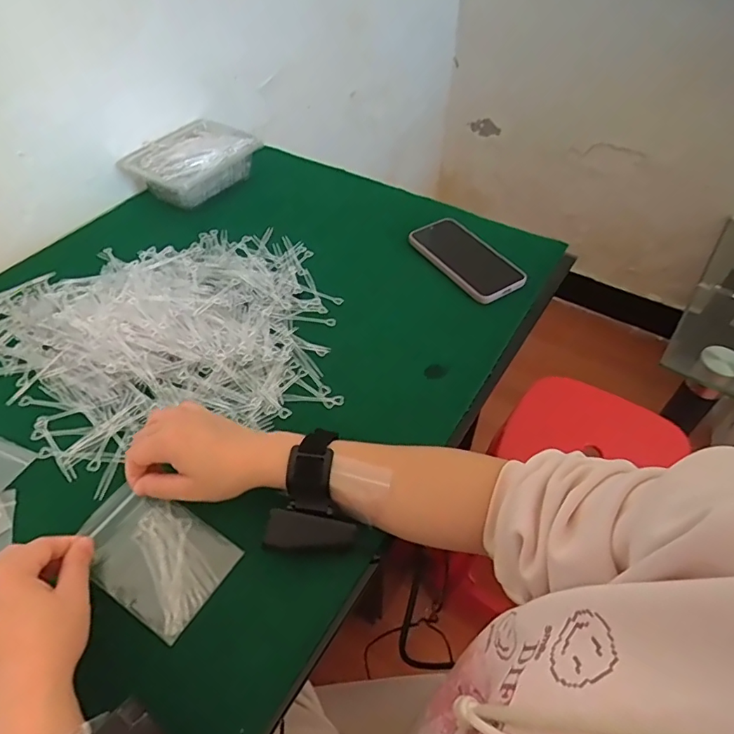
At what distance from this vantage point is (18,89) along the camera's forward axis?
2.167 ft

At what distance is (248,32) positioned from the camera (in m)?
0.85

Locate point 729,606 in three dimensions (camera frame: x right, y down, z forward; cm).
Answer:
(15.5, 10.2, 22.2)

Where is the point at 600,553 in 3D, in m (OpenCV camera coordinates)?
(0.141, 0.113, 0.314)

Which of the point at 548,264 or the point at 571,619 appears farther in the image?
the point at 548,264

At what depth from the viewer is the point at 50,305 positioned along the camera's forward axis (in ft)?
1.96

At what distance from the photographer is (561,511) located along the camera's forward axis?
0.35 metres

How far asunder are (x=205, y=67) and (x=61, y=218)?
0.33 meters

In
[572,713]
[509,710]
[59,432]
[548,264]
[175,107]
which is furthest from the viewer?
[175,107]

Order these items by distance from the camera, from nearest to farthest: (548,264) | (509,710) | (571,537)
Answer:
(509,710) < (571,537) < (548,264)

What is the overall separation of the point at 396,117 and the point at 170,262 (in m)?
0.84

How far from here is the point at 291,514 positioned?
1.344ft

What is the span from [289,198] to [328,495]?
0.48 meters

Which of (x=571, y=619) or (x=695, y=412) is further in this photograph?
(x=695, y=412)

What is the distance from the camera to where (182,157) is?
725mm

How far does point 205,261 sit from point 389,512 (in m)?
0.41

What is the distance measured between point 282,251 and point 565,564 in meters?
0.52

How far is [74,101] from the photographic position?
71.7 cm

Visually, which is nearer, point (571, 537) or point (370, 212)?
point (571, 537)

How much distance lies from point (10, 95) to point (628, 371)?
1.55 metres

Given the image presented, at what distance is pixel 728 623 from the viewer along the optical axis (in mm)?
219

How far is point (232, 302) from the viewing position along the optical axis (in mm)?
605

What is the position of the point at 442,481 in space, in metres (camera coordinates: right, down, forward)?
(0.061, 0.093, 0.422)
